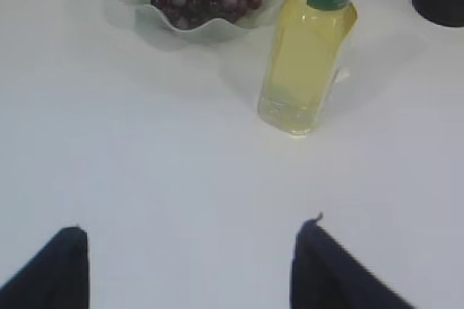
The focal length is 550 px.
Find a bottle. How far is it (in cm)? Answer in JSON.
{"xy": [318, 15], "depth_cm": 44.0}
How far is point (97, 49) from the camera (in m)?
0.61
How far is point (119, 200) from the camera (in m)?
0.49
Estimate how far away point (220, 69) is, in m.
0.59
